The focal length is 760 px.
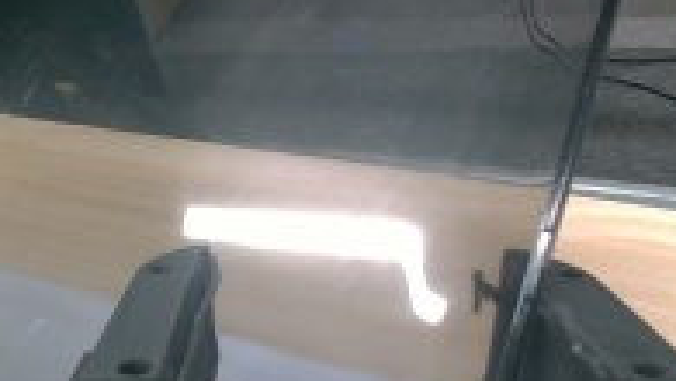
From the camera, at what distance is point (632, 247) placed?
0.257 metres

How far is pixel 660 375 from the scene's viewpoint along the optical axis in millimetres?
71

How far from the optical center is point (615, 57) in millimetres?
1378

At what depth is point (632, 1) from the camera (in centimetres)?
147.5
